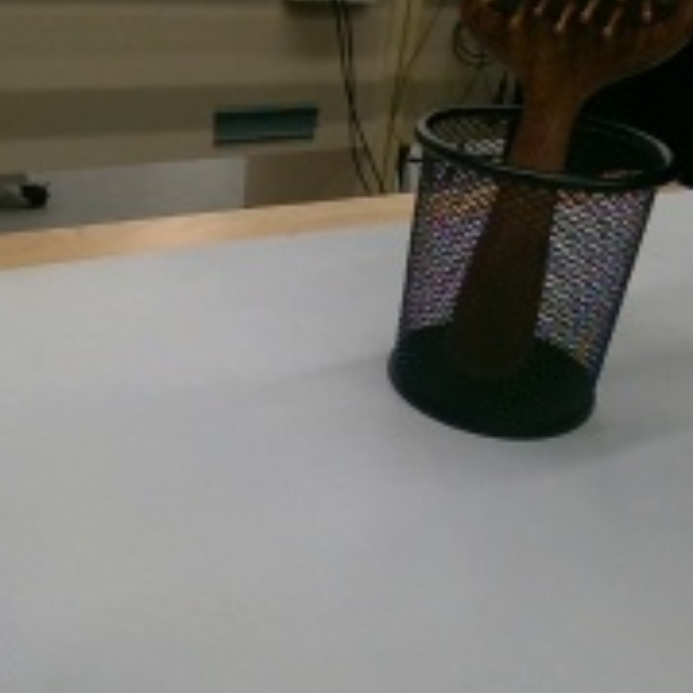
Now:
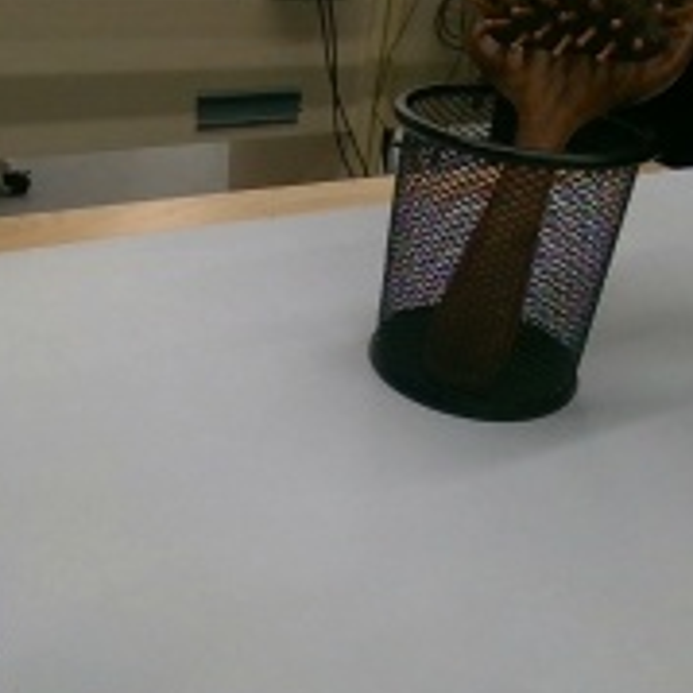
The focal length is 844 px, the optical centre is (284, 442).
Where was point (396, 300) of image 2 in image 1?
[416, 318]
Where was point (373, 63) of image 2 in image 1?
[390, 80]
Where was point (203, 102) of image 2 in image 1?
[221, 117]
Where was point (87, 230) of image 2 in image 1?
[108, 245]
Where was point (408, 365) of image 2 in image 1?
[426, 383]
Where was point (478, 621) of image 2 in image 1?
[494, 636]
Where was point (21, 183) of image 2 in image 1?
[40, 196]
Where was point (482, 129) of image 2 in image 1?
[495, 145]
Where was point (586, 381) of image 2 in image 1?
[603, 400]
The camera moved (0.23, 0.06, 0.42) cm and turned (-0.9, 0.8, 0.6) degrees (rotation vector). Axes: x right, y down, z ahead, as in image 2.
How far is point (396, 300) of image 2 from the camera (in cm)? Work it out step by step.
Match in image 1: (416, 318)
Lens distortion: small
With the camera's turn undone = (416, 318) rotated by (0.9, -0.8, -0.6) degrees = (403, 303)
Shift in x = 403 - 396 = 7 px, too small to triangulate
Estimated depth ≈ 31.0 cm
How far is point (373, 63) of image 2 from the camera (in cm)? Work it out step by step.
Match in image 1: (390, 80)
Lens distortion: small
With the camera's turn undone = (390, 80) rotated by (0.9, -0.8, -0.6) degrees = (375, 64)
Shift in x = 375 - 373 = 2 px, too small to triangulate
Estimated depth ≈ 157.3 cm
